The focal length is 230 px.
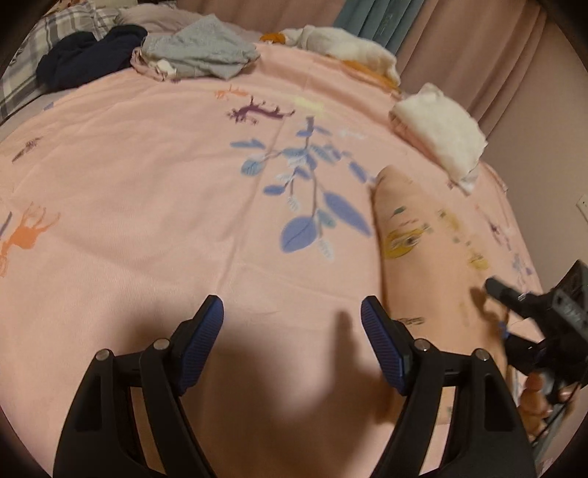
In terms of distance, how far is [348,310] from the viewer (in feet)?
0.452

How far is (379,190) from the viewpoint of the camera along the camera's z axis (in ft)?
0.727

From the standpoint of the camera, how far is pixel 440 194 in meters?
0.357

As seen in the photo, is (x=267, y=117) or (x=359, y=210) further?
(x=267, y=117)

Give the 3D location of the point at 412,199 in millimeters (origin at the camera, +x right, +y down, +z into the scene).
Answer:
(112, -40, 191)

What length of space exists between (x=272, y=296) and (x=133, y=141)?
0.200m

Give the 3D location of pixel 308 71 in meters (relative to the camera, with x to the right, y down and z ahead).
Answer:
(0.035, -0.420, 0.441)

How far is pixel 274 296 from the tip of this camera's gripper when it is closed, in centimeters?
1.2

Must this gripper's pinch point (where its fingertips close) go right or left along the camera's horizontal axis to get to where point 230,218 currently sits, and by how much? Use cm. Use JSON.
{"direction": "left", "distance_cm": 4.4}

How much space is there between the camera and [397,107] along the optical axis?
440 millimetres

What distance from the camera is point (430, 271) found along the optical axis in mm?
141

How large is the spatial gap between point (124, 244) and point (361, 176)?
0.835ft

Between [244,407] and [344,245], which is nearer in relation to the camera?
[244,407]

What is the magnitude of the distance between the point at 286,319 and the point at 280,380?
3.5 cm

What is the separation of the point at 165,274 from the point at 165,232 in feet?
0.098

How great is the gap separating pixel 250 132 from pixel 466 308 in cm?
28.3

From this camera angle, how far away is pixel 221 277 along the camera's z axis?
0.407 feet

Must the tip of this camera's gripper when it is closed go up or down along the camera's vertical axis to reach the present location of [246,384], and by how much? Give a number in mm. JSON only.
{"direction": "down", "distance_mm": 35}

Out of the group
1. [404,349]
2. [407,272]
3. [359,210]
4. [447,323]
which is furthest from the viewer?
[359,210]

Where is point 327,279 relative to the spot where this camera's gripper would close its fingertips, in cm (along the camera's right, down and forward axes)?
(2.2, -1.0, 1.7)

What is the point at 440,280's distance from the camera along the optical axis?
0.458 feet

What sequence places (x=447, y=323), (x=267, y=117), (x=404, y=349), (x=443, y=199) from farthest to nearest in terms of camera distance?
(x=443, y=199) > (x=267, y=117) > (x=447, y=323) > (x=404, y=349)

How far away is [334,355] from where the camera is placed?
0.117m

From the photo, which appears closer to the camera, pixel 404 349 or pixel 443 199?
pixel 404 349

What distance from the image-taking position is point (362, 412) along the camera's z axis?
9.7 cm

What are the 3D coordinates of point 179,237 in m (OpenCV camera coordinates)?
(-0.072, -0.003, 0.128)

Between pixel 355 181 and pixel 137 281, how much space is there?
0.233m
